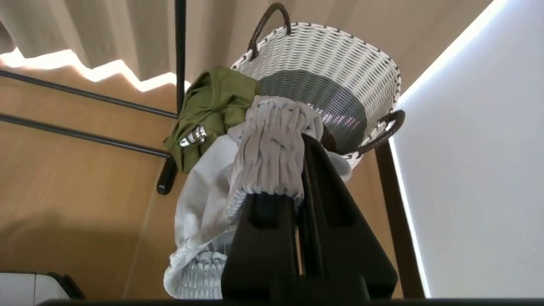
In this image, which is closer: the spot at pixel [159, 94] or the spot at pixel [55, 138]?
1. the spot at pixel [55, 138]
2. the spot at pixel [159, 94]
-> 1
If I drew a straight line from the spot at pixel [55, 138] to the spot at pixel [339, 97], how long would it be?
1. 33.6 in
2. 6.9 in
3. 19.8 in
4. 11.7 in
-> 1
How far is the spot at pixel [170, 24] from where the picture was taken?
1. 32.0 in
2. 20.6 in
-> 1
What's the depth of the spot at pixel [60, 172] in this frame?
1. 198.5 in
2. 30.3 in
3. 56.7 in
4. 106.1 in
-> 2
